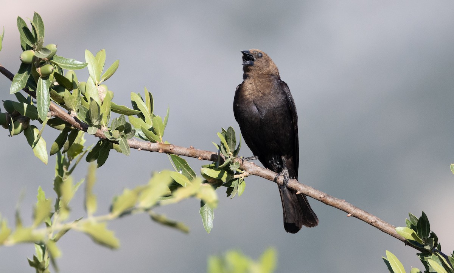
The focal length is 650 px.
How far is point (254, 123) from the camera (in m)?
0.596
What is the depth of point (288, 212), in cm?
57.0
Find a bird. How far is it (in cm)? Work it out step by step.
Location: (272, 131)
Edge pixels: (248, 50), (299, 230)
Apparent span = √((299 - 248)² + (230 - 50)²) = 187 px
Physical span ≈ 17.5 cm
Depth = focal length · physical span / apparent span = 650 · 17.5 / 187 = 60.8 cm
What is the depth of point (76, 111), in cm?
36.1
